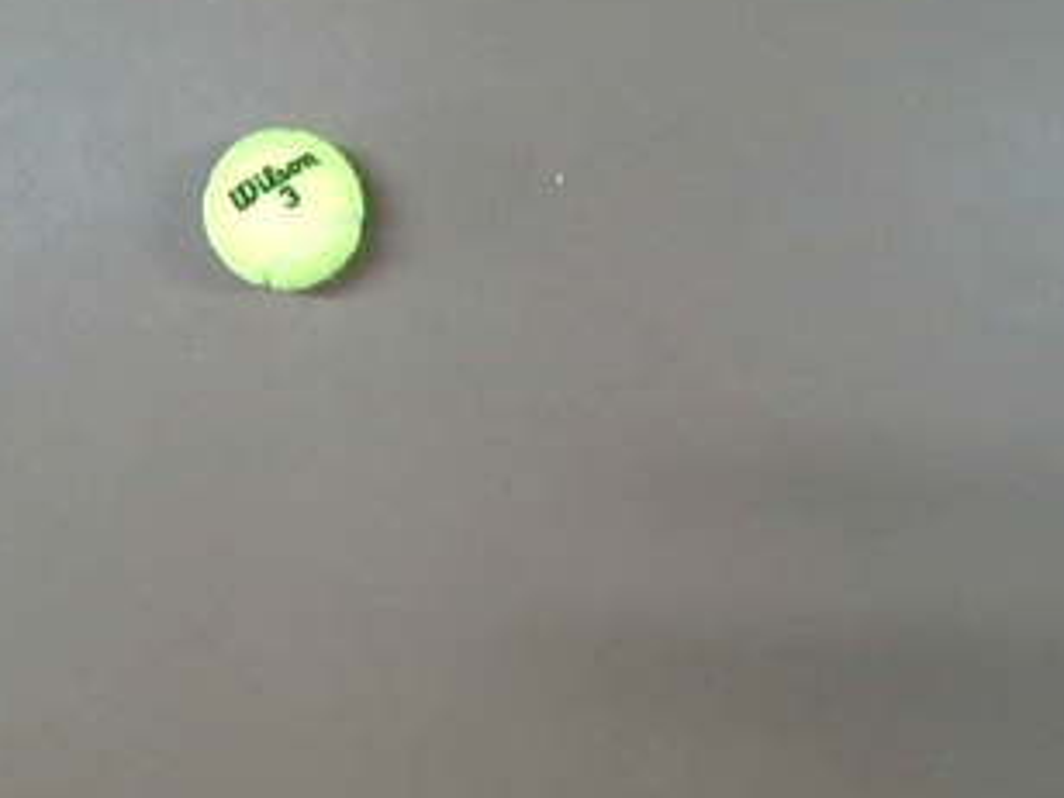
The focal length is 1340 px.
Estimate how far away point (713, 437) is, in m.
0.619
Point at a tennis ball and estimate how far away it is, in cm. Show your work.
Pixel: (285, 209)
Endpoints: (202, 210), (367, 210)
Size in pixels = 367 - 202 = 165 px
Real size ≈ 7.0 cm
Depth = focal length · real size / size in pixels = 1340 · 7.0 / 165 = 56.8 cm
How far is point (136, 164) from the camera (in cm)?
61.0
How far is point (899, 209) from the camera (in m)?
0.603
